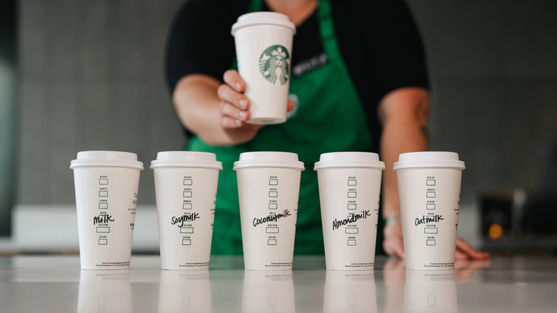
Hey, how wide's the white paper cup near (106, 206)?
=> ~7.4 centimetres.
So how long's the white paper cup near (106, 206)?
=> ~15.1 centimetres.
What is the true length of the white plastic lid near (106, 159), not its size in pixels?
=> ~9.0 centimetres.
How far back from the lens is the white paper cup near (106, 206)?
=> ~104.1 centimetres.
